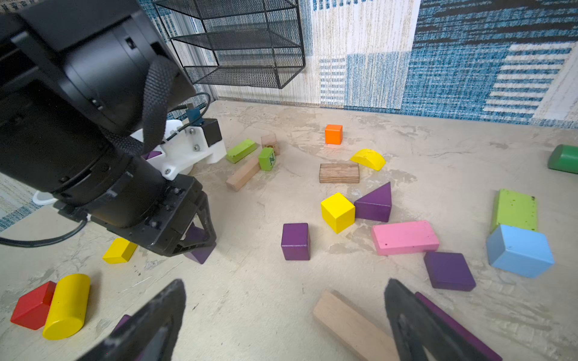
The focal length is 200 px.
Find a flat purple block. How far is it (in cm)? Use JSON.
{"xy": [448, 270], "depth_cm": 19.1}
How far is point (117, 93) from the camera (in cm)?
11.9
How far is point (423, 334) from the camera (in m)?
0.071
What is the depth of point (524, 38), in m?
0.318
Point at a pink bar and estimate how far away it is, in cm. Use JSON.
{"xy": [405, 237], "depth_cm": 22.2}
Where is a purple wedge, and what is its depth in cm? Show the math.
Location: (375, 205)
Edges: (353, 204), (391, 202)
Span in pixels = sqrt((391 - 353)^2 + (204 - 202)^2) = 38 px
Physical span ≈ 4.3 cm
Distance = focal length * physical span / span in pixels = 200 * 4.3 / 38 = 22.6 cm
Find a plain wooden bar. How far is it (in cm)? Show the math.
Location: (346, 325)
Edges: (345, 345), (367, 319)
Span in pixels = sqrt((367 - 345)^2 + (345 - 319)^2) = 34 px
Physical span ≈ 2.8 cm
Distance = focal length * physical span / span in pixels = 200 * 2.8 / 34 = 16.5 cm
